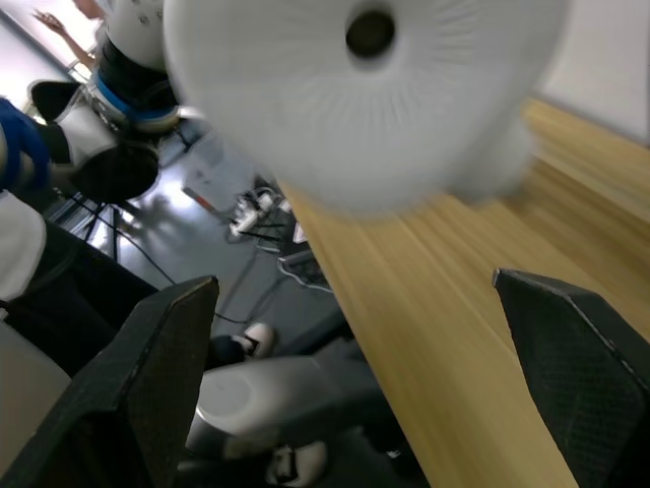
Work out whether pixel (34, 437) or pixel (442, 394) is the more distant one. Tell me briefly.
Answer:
Pixel (442, 394) is more distant.
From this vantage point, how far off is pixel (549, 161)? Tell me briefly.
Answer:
35.9cm.
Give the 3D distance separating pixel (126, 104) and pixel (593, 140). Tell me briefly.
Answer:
Close to 39.5cm.
